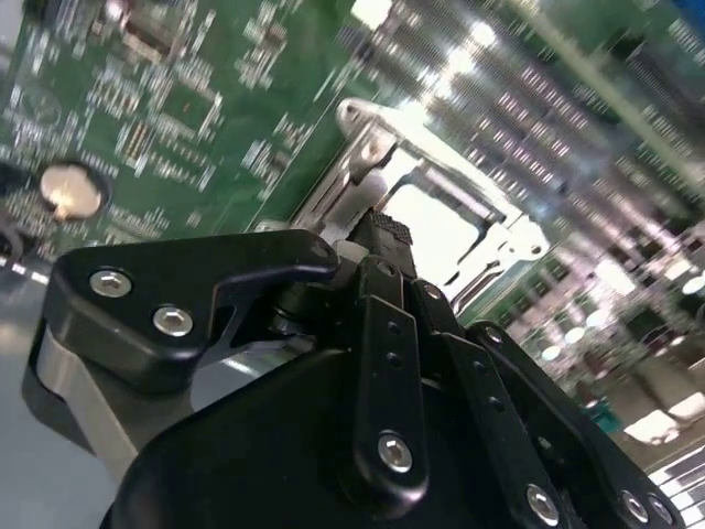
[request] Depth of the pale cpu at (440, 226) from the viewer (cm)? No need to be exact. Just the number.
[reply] 17
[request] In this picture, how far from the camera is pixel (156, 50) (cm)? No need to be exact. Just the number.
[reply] 13
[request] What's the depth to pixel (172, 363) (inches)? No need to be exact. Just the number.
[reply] 3
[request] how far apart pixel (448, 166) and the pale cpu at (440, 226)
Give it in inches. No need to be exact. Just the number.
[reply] 1
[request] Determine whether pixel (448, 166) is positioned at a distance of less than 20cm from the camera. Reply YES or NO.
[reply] YES.
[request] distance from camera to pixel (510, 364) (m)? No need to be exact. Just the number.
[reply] 0.11
